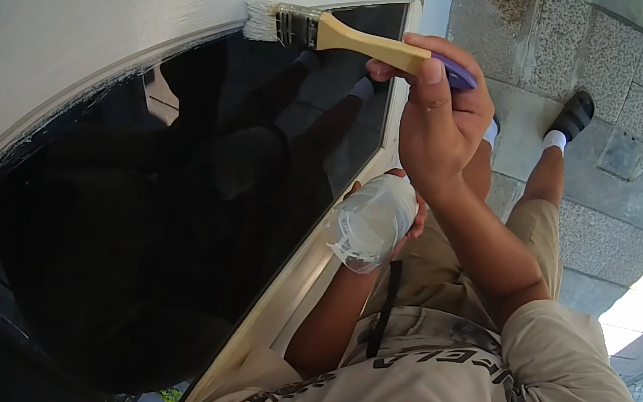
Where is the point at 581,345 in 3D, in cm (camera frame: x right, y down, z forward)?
(24.4, 15.1, 18.3)

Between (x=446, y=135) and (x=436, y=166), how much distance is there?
0.03 m

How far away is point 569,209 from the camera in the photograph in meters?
0.99

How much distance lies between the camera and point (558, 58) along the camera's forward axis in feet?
2.31

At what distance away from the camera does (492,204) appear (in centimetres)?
119.5

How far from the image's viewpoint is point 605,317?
45.67 inches

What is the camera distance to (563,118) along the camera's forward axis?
29.73 inches

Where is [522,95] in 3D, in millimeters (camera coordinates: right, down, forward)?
(719, -390, 858)

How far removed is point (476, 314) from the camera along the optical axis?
0.42m

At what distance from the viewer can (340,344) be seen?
43.3 centimetres

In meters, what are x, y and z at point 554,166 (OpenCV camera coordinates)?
(0.683, -0.098, 0.682)

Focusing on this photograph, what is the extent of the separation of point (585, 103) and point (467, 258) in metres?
0.94

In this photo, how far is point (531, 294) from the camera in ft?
1.06

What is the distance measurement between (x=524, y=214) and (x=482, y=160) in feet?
1.03

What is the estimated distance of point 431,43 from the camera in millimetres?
164
